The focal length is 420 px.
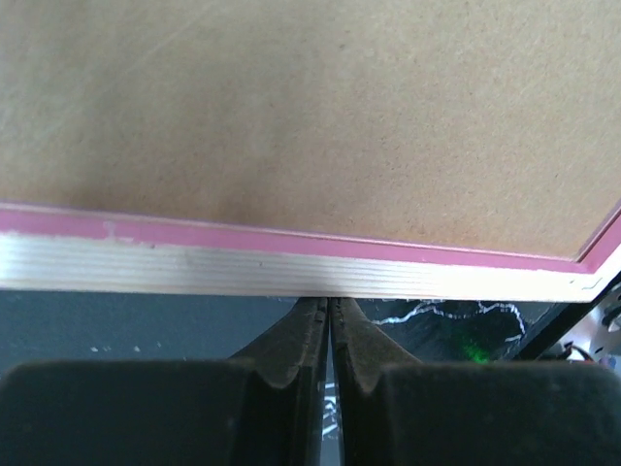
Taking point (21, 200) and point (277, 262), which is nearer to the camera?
point (21, 200)

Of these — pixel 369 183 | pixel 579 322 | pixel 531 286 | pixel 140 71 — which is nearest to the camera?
pixel 140 71

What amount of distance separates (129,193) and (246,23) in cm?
4.9

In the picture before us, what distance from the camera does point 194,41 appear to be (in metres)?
0.087

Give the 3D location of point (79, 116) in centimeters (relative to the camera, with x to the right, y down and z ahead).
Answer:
(-4.9, -2.5, 9.2)

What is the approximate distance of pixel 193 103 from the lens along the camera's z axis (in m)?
0.096

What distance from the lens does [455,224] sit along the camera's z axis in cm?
14.2

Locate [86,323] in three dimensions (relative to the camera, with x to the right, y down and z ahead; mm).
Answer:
(-67, 27, 129)

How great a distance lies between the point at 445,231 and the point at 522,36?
0.063 metres

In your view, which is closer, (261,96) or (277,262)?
(261,96)

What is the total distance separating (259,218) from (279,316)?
0.047 metres

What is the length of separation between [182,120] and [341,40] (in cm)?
4.0

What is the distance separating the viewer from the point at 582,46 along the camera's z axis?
113 mm

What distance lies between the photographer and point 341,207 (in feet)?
0.408

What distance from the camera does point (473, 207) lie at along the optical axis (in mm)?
140

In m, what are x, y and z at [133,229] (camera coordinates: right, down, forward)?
(-0.045, -0.001, 0.109)

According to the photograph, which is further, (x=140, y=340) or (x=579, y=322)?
(x=579, y=322)

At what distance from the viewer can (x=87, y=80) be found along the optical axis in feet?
0.287

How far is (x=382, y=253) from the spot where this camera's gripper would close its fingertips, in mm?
25

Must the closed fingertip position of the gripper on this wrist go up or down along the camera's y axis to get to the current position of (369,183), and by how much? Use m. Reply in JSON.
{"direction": "up", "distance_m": 0.033}

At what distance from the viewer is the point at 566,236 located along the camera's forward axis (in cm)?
16.6

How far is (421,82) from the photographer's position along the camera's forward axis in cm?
10.7

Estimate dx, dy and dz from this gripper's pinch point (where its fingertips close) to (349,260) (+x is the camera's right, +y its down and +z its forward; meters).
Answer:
(0.006, -0.011, -0.019)

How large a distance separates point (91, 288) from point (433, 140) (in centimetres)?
10.1

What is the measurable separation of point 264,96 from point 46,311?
87mm

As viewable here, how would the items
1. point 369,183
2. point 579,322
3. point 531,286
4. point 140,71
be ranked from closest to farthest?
point 140,71 → point 369,183 → point 531,286 → point 579,322

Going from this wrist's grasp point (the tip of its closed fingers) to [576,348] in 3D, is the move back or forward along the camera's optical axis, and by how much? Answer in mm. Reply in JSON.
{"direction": "forward", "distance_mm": 103}
